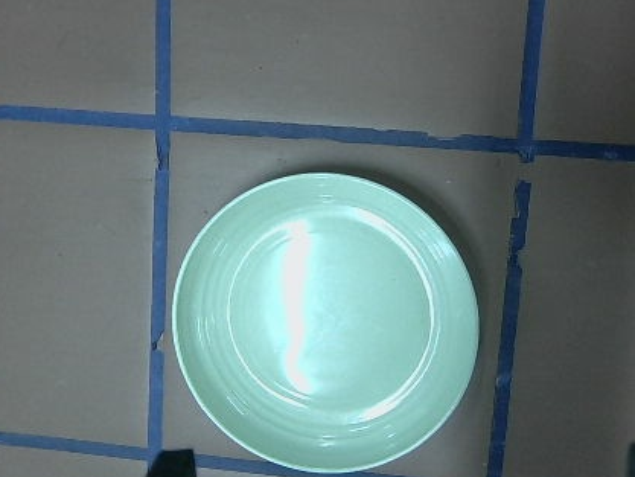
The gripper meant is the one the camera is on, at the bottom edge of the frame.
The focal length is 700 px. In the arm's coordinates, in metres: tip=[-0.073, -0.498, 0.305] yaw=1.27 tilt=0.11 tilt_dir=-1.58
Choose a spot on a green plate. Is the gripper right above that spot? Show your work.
Green plate: pixel (325, 322)
Spot straight below the gripper: (418, 233)
Error right in the image ≈ -0.064 m
Error up in the image ≈ -0.063 m
Image right, in the arm's axes = (cos(yaw), sin(yaw)) = (cos(1.27), sin(1.27)) = (0.296, 0.955)
Image up, in the arm's axes = (-sin(yaw), cos(yaw)) = (-0.955, 0.296)
Move = error right × image right + error up × image up = -0.064 × (0.296, 0.955) + (-0.063) × (-0.955, 0.296) = (0.041, -0.080) m
Goal = tip + move = (-0.073, -0.498) + (0.041, -0.080) = (-0.032, -0.578) m
Length of the move = √(0.041² + (-0.080)²) = 0.090 m
Lined up (within 0.02 m)? 0.090 ≥ 0.02, so no
